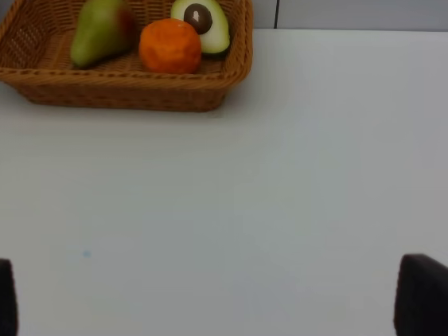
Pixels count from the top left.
Would a small pan to the left move the pear closer to the edge of the picture? no
If this photo were flipped top to bottom, which half would the pear appear in, right or left? left
